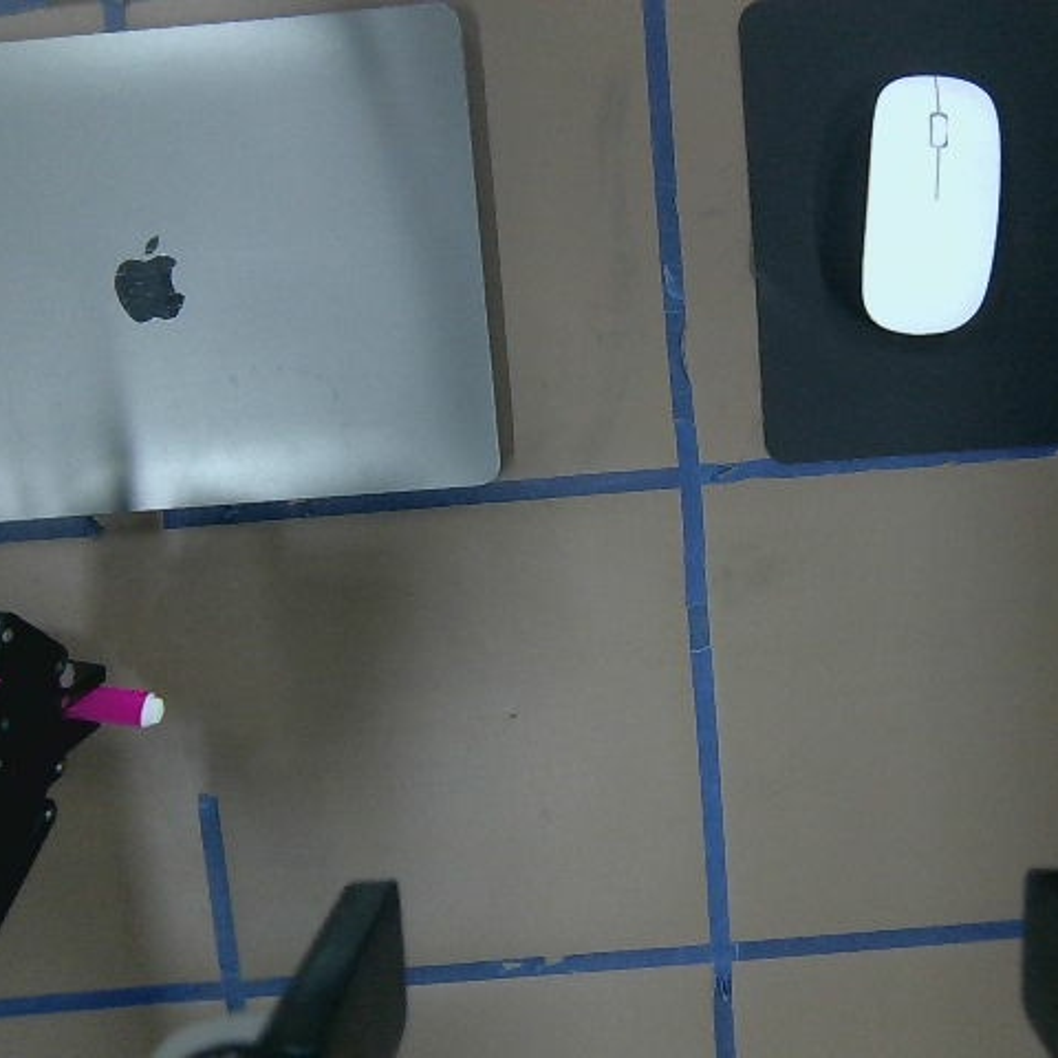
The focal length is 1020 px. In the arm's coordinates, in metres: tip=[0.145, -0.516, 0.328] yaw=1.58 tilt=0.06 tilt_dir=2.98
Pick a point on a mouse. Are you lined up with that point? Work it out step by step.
Mouse: at (937, 153)
Where the gripper would land: (655, 620)
Error right in the picture ≈ 0.125 m
Error up in the picture ≈ 0.206 m
Picture right, in the arm's axes = (cos(yaw), sin(yaw)) = (cos(1.58), sin(1.58)) = (-0.009, 1.000)
Picture up, in the arm's axes = (-sin(yaw), cos(yaw)) = (-1.000, -0.009)
Move = error right × picture right + error up × picture up = 0.125 × (-0.009, 1.000) + 0.206 × (-1.000, -0.009) = (-0.207, 0.123) m
Goal = tip + move = (0.145, -0.516) + (-0.207, 0.123) = (-0.062, -0.393) m
Length of the move = √((-0.207)² + 0.123²) = 0.241 m
Lined up (within 0.02 m)? 0.241 ≥ 0.02, so no
